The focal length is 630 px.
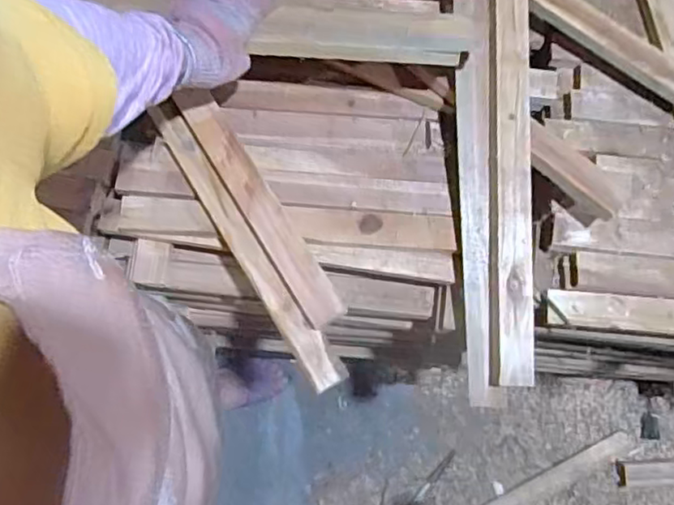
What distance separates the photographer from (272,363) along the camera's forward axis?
4.378ft

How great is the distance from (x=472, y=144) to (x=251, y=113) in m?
0.28

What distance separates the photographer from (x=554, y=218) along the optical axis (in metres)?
0.77

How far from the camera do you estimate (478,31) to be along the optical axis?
2.193ft

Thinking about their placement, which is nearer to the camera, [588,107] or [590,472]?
[588,107]

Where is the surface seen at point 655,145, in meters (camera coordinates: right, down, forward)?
(0.394, -0.133, 0.784)

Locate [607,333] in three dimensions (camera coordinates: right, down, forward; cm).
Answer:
(33.3, 10.0, 78.5)

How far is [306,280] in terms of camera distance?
27.58 inches

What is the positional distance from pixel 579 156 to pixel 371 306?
0.31 meters

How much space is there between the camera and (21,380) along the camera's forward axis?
0.24 meters

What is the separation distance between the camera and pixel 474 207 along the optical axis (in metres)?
0.72

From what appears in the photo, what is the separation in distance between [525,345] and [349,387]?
0.68 metres

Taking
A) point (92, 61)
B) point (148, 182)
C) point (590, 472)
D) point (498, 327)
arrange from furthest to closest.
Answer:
point (590, 472)
point (148, 182)
point (498, 327)
point (92, 61)

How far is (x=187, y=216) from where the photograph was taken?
2.457 feet

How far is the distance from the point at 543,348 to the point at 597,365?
13.8 centimetres

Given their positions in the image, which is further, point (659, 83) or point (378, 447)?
point (378, 447)

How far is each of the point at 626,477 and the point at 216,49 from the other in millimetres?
1107

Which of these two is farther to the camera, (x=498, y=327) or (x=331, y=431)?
(x=331, y=431)

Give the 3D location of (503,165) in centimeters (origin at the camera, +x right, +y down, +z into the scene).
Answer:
(18.7, -9.8, 71.2)

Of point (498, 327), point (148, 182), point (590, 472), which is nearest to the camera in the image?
point (498, 327)

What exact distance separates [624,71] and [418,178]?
0.30m

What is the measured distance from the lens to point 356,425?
130.4 centimetres

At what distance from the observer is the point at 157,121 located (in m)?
0.77
